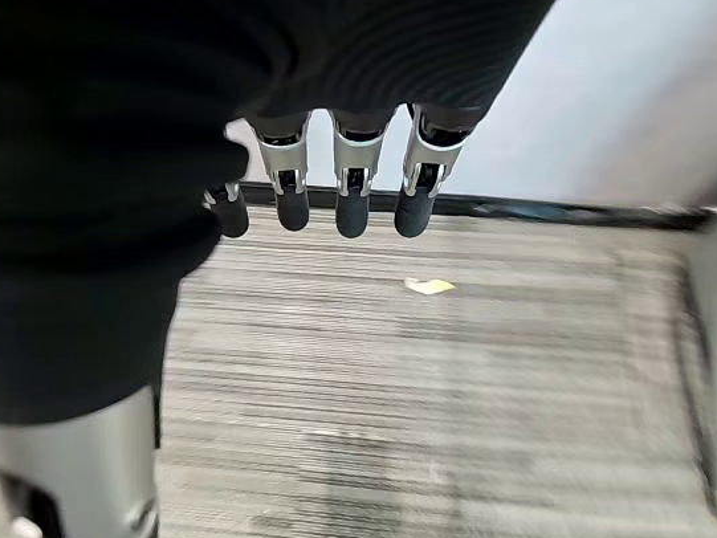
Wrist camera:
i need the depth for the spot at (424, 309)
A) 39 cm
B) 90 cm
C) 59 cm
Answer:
C
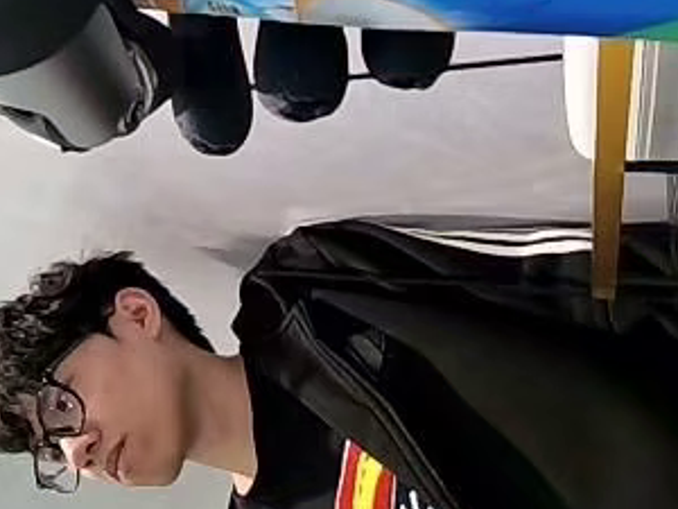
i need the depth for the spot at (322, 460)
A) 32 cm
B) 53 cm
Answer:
B
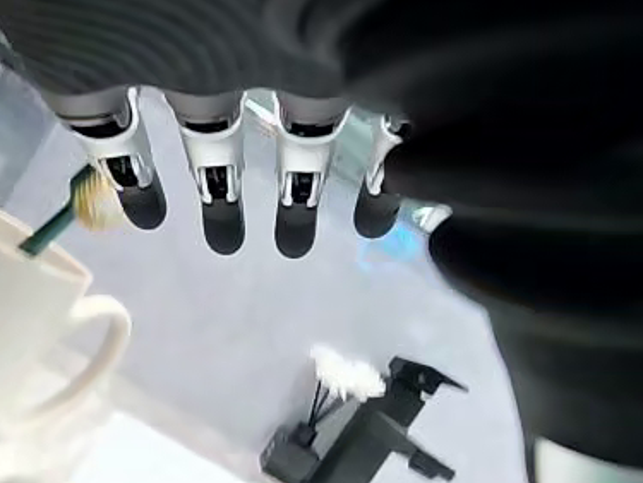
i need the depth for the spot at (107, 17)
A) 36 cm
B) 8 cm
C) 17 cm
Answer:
B
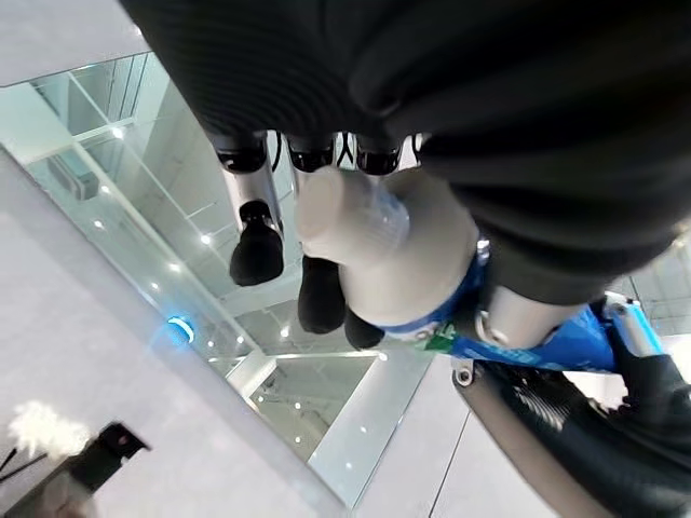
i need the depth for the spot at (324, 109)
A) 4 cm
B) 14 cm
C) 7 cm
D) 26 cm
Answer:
C
